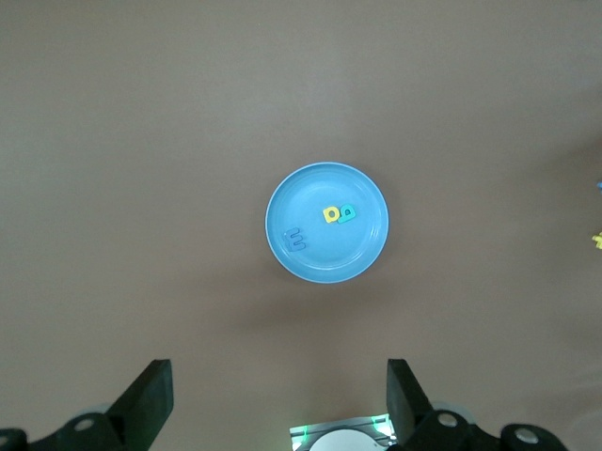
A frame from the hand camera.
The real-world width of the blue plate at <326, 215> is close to 19.7 centimeters.
